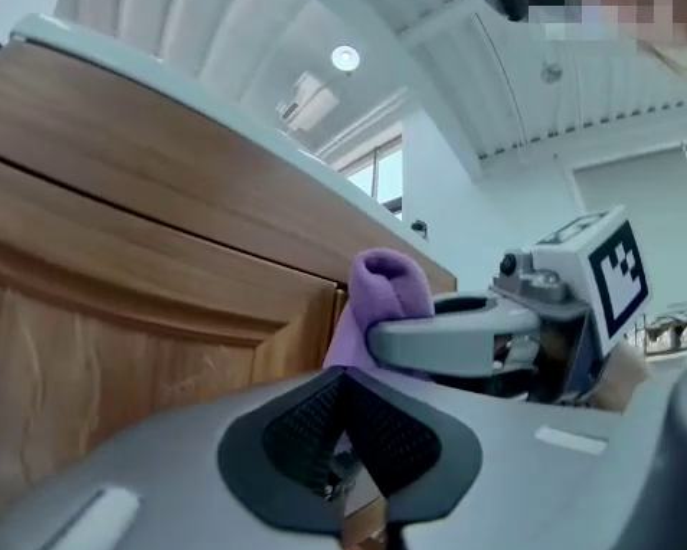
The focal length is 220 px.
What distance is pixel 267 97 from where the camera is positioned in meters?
4.838

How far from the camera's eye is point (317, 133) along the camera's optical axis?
5.588 metres

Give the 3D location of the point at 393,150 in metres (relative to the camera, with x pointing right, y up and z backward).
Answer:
(1.222, 3.006, -4.704)

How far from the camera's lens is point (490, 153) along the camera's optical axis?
96.53 inches

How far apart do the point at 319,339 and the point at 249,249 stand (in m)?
0.080

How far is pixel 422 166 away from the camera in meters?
3.563

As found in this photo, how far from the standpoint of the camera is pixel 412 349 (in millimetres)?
122

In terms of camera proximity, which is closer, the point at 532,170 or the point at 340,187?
the point at 340,187

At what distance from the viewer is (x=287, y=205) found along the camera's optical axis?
0.147 m

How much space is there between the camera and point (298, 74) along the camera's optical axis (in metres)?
4.105

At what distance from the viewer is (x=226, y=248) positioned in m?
0.117

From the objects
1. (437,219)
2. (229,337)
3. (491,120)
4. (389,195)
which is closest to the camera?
(229,337)

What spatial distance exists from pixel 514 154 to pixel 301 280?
11.611ft

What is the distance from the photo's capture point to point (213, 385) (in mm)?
110

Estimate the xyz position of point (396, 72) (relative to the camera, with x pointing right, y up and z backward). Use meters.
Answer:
(0.475, 1.794, -1.451)

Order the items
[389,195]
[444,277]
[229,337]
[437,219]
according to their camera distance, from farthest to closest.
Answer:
1. [389,195]
2. [437,219]
3. [444,277]
4. [229,337]

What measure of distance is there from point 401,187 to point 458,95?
2492 mm

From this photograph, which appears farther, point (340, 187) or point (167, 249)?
point (340, 187)

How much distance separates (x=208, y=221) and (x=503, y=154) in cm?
360.3

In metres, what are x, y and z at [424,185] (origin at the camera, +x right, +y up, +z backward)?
(1.408, 1.559, -3.465)

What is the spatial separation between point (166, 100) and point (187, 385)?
0.554ft

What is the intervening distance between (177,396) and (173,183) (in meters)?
0.117
